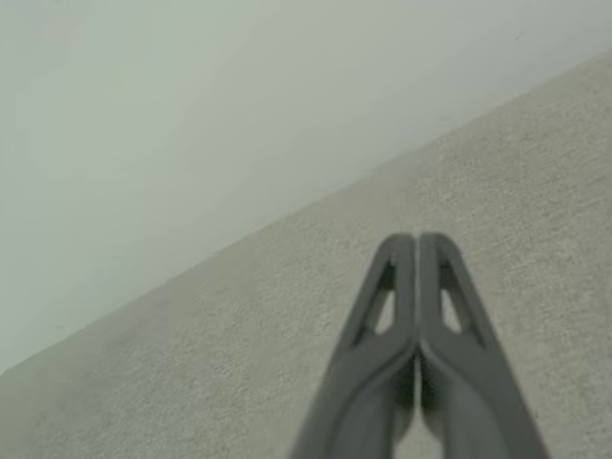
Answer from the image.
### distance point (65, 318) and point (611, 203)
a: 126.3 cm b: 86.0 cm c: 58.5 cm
b

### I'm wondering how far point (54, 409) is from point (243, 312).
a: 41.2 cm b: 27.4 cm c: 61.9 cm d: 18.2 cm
d

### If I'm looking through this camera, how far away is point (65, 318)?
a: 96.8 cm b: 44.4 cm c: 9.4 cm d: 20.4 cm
a

